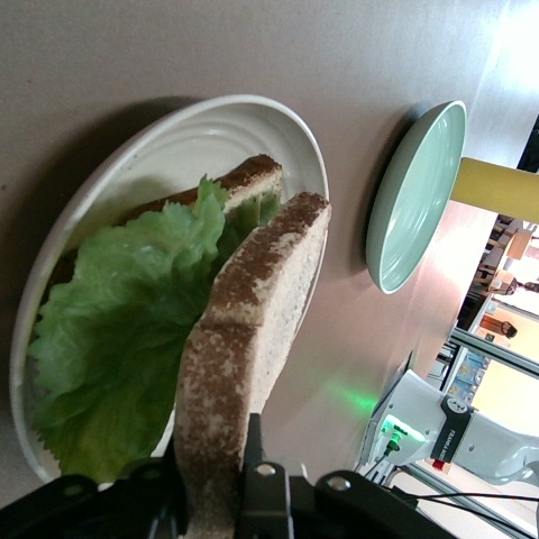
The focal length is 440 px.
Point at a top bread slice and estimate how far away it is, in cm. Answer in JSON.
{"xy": [244, 327], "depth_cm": 11.8}
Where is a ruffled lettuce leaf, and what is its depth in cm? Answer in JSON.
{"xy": [126, 327], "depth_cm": 14.7}
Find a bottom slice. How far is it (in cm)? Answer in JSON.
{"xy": [250, 177], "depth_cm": 20.8}
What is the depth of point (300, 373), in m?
0.416
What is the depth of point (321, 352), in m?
0.442
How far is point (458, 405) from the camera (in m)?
0.808
